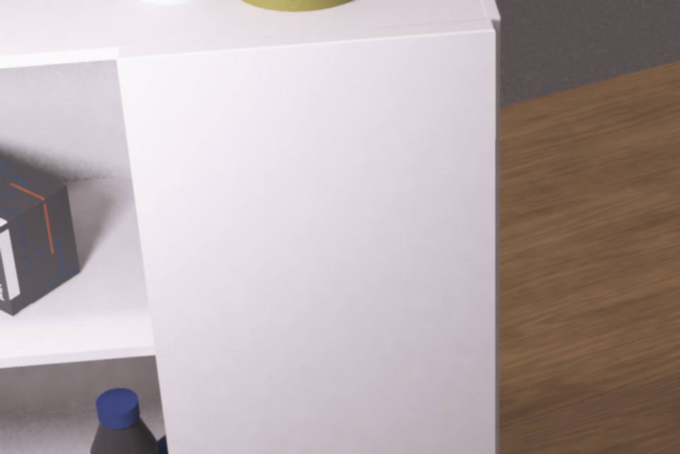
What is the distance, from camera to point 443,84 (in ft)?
3.548

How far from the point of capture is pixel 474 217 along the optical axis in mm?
1137

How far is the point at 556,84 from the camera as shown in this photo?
3.749 metres

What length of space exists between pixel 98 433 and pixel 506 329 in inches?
29.25

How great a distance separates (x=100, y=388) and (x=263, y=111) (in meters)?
0.470

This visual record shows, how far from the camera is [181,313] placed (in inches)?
45.70

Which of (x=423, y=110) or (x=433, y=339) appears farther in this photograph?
(x=433, y=339)

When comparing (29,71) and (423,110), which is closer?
(423,110)

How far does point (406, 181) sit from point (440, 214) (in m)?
0.034

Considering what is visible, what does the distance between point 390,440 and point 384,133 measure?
24.5 centimetres

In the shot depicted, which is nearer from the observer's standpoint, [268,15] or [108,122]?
[268,15]

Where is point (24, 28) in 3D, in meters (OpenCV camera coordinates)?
(-0.192, -0.120, 1.093)

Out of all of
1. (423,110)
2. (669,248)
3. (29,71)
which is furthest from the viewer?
(669,248)

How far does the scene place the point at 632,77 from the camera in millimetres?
2373

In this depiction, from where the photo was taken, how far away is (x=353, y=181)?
1115mm

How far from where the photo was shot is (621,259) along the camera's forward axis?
2.031 m

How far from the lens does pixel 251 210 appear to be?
1121 millimetres

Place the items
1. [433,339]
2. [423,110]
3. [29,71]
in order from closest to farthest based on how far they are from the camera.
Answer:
[423,110]
[433,339]
[29,71]

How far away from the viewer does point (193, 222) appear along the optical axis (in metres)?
1.123

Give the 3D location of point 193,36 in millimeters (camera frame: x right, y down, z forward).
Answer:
(-88, -114, 1075)

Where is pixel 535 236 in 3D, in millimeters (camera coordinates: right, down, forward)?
(225, 11, 2078)

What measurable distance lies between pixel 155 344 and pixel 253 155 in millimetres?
156

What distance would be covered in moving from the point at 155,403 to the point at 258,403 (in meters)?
0.303
